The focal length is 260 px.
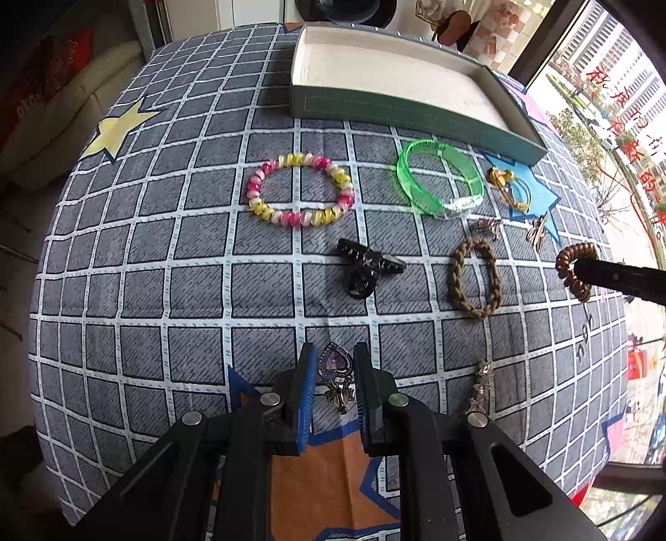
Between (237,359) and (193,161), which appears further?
(193,161)

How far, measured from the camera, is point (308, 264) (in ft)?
0.505

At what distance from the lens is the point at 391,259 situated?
15.6 centimetres

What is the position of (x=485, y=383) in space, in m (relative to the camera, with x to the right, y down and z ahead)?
(0.100, 0.067, 0.142)

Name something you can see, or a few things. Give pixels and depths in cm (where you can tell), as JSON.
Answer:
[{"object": "tan braided hair tie", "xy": [474, 276]}, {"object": "green tray", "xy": [400, 110], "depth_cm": 17.8}, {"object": "purple heart pendant", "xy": [335, 366], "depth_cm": 13.6}, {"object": "small silver star charm", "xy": [482, 387], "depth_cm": 14.0}, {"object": "table", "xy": [124, 270], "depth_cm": 13.6}, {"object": "green bangle", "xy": [436, 183]}]

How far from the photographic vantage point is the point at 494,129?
18.2cm

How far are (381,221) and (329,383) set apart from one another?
0.357 feet

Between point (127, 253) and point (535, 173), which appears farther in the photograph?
point (535, 173)

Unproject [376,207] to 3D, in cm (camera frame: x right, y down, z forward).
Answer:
(2.8, -5.4, 17.1)

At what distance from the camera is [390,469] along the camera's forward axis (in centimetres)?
12.6

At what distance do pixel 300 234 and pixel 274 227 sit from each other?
0.059 feet

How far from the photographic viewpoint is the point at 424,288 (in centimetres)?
15.9

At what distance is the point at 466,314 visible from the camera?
0.158 metres

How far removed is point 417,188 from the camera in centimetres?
16.4

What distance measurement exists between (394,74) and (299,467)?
386 millimetres

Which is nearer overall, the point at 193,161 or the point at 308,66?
the point at 193,161

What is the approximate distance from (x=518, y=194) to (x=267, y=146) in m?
0.243

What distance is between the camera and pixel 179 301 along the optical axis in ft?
0.451
